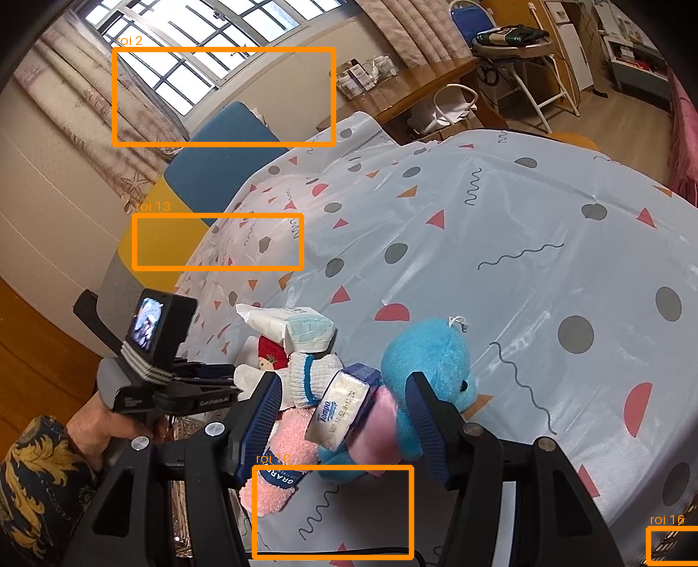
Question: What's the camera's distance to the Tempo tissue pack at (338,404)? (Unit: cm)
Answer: ~15.9cm

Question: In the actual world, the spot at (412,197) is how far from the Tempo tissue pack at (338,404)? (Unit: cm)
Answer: ~29.5cm

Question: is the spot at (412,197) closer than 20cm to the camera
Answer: No

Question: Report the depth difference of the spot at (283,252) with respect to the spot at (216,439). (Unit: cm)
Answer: ~35.3cm

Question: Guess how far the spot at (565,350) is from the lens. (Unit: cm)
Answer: ~14.3cm

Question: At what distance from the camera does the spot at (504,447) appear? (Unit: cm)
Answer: ~6.7cm

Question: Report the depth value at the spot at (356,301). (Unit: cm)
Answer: ~30.4cm

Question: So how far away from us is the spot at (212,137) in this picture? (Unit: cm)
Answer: ~70.9cm

